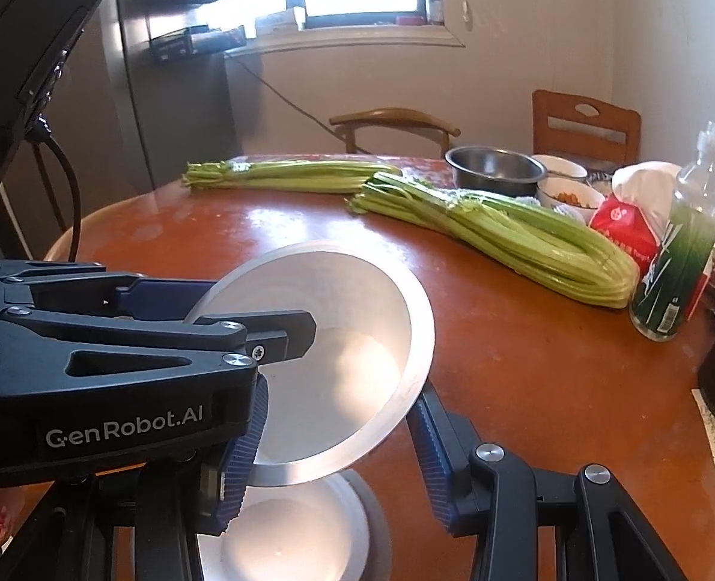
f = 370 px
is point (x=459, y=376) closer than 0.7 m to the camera yes
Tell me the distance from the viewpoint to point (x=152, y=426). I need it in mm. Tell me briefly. Seen from the camera, point (x=152, y=426) lies at a depth of 59 mm.
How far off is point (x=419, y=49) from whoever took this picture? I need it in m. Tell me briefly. The distance between the lens and point (x=419, y=49) is 1.127 m.
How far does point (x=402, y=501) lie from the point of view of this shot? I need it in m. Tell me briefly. The z-distance from the camera to point (x=402, y=501) is 0.218 m.
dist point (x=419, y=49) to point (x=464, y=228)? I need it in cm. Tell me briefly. Point (x=419, y=49) and point (x=464, y=228) sit about 105.7 cm from each other.
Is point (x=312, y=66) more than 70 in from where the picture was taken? no
